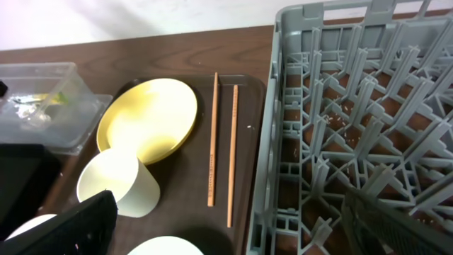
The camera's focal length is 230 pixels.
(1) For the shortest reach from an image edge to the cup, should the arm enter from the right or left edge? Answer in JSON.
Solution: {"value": "left"}
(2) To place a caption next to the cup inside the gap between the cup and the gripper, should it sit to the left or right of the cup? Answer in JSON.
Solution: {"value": "right"}
